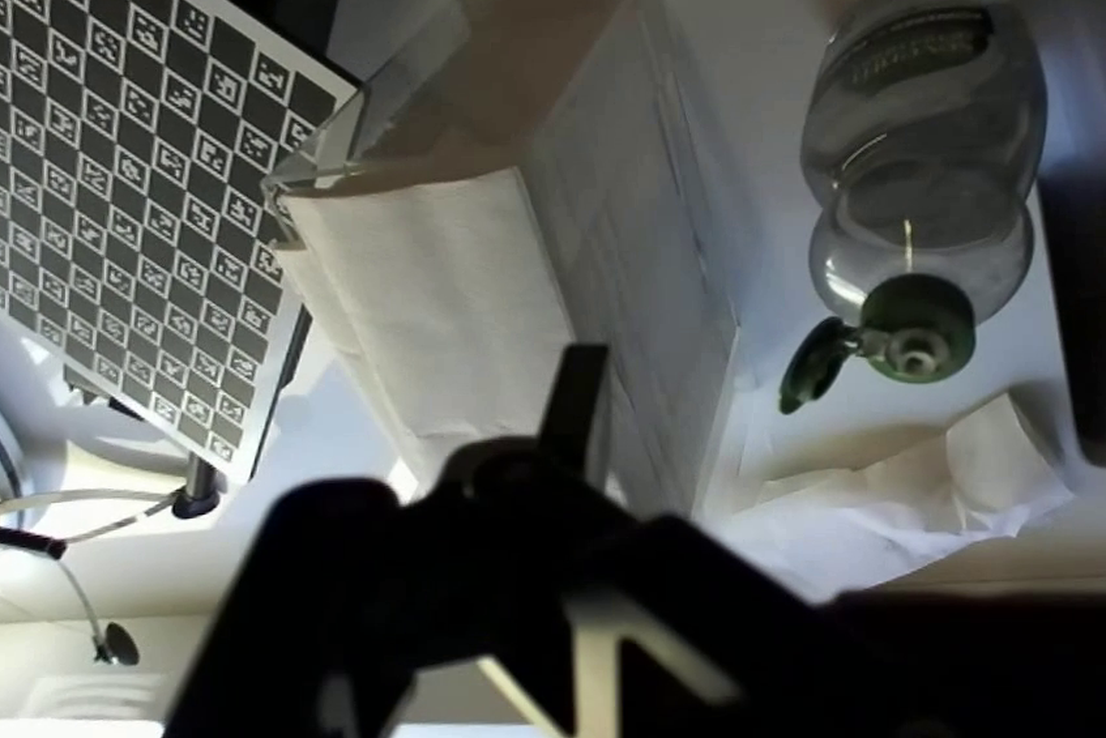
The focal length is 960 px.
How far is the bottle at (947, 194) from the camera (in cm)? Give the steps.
Real size ≈ 7.0 cm
Edges: (808, 184), (1025, 200)
Apparent size = √((1025 - 808)² + (200 - 184)²) = 218 px
Depth = focal length · real size / apparent size = 960 · 7.0 / 218 = 30.8 cm
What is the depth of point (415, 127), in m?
0.33
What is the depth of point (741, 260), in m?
0.52
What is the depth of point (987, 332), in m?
0.52
